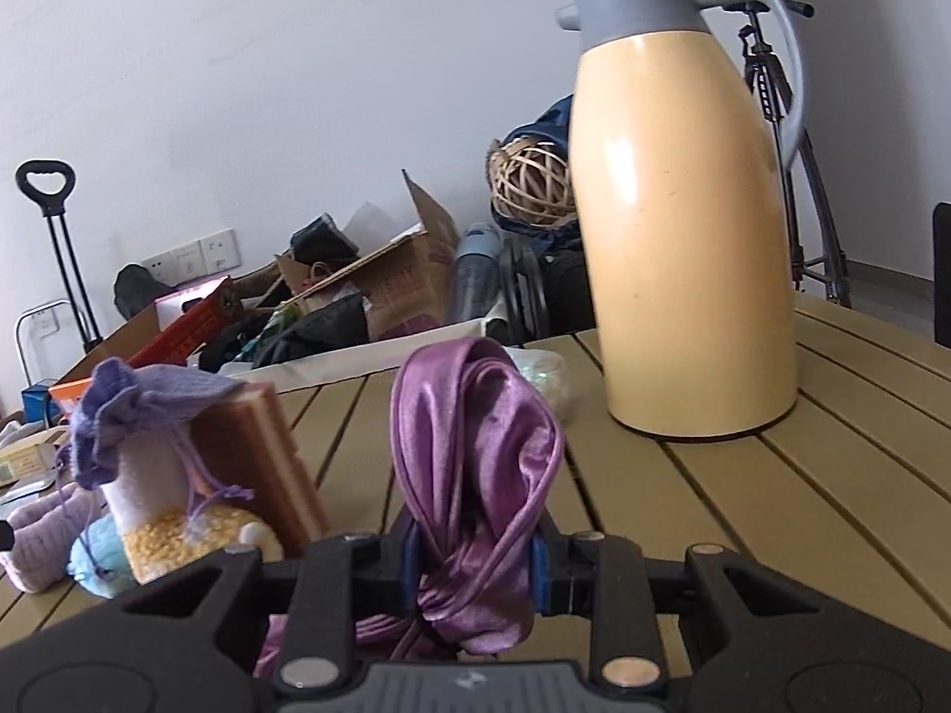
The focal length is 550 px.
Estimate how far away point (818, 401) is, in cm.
32.5
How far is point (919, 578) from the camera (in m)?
0.16
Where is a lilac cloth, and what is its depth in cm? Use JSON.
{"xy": [473, 432], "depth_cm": 12.2}
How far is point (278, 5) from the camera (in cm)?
95.2
